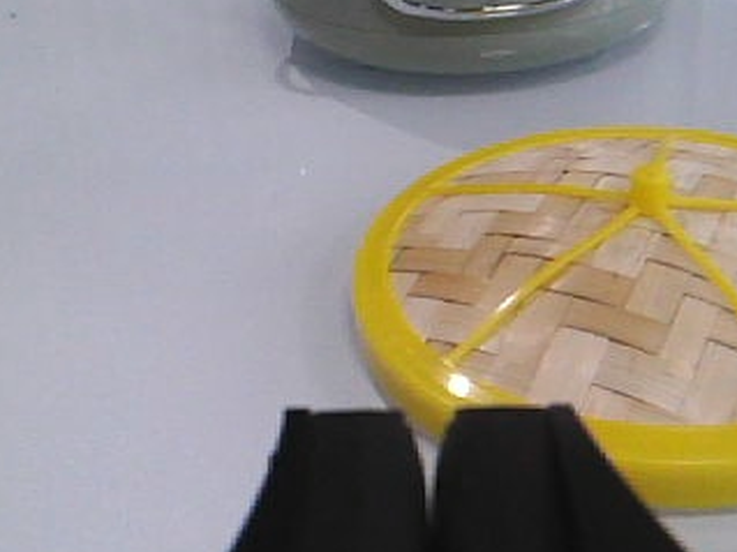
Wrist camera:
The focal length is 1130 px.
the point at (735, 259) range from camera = 38.6 centimetres
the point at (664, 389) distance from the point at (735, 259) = 6.4 centimetres
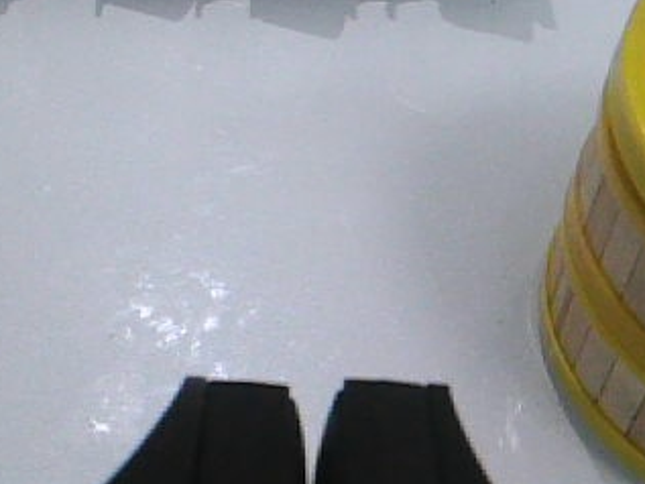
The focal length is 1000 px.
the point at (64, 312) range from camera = 46.9 centimetres
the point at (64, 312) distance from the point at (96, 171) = 9.4 centimetres
